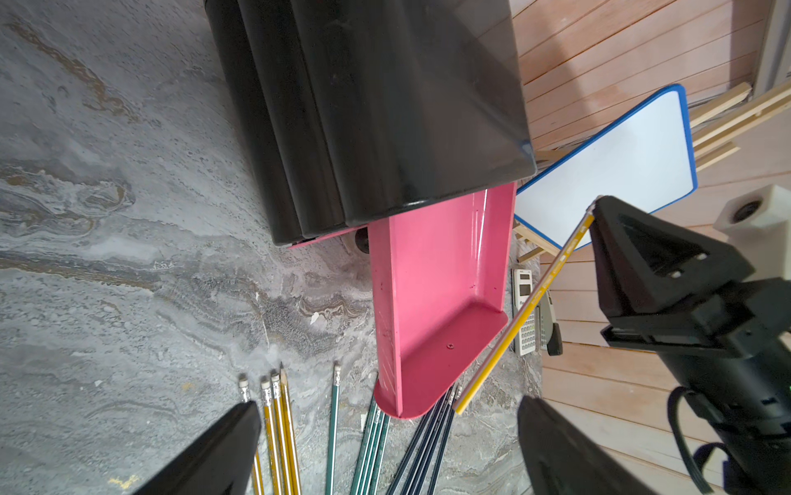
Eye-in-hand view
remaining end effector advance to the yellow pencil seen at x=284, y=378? 119mm
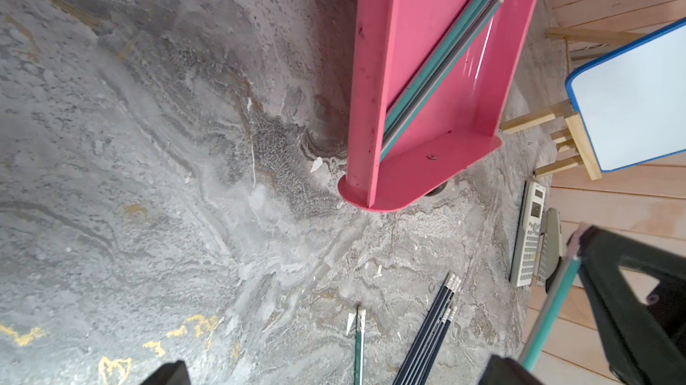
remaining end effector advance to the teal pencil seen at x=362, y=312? 136mm
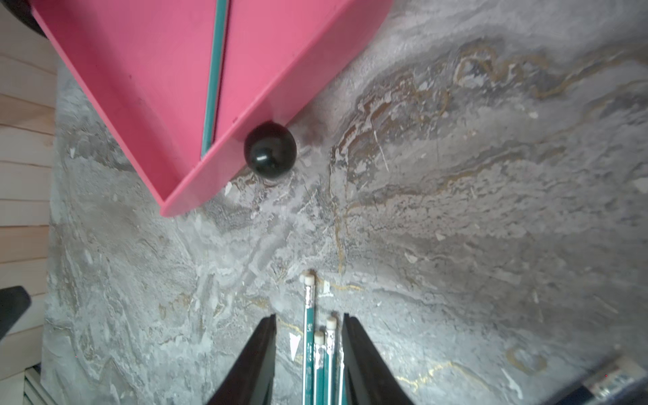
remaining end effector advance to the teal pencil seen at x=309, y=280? 59mm
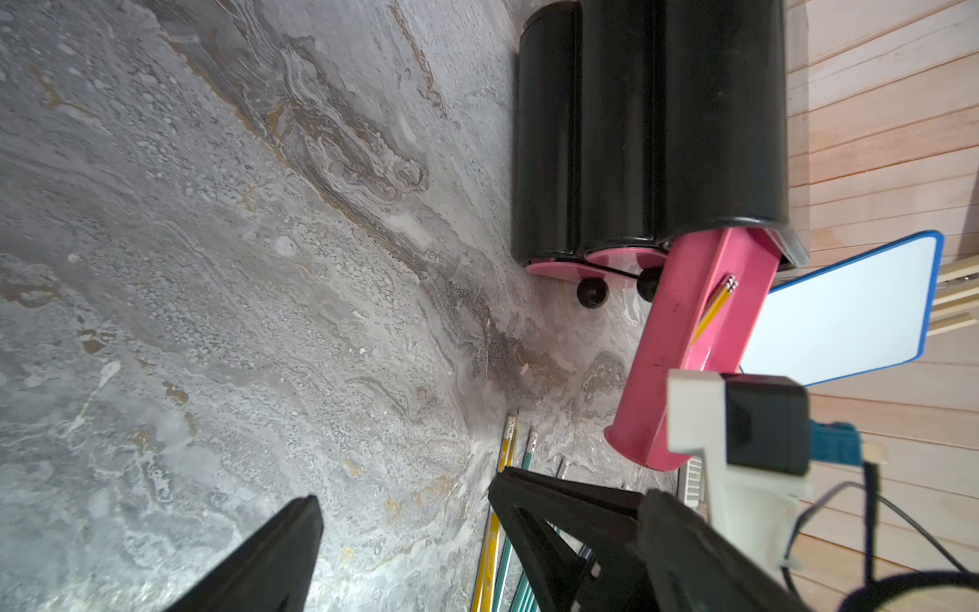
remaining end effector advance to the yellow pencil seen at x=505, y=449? 148mm
